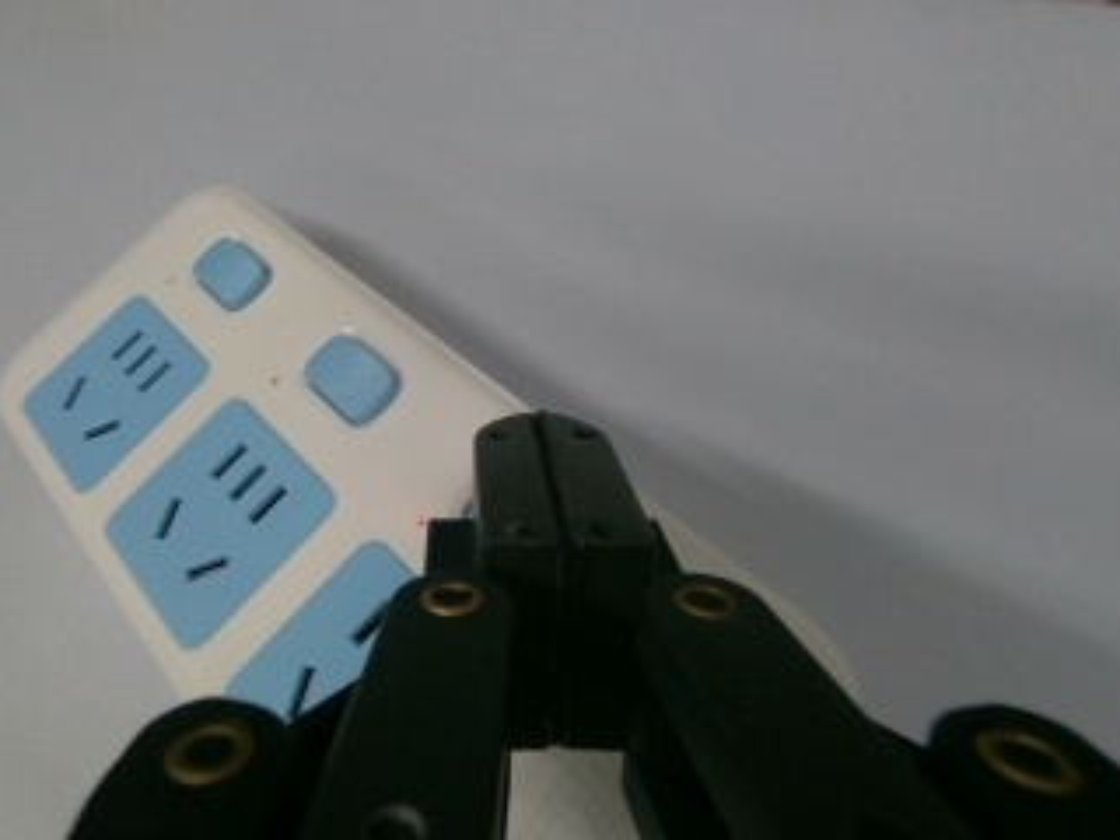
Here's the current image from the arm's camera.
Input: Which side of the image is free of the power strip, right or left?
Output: right
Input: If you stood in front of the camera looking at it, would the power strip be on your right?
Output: yes
